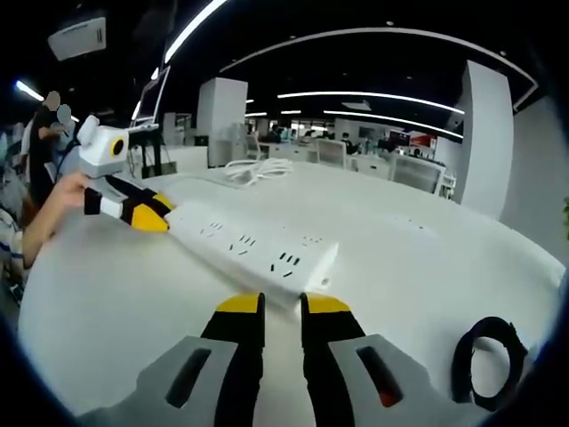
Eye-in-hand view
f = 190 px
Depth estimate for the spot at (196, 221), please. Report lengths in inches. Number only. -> 8.4
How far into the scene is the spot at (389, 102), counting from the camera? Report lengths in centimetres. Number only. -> 383.2
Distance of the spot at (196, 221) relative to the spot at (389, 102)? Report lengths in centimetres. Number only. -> 556.2
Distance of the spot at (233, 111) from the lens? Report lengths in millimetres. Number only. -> 4311
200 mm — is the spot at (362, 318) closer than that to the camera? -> Yes.
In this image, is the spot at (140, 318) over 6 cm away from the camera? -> Yes.
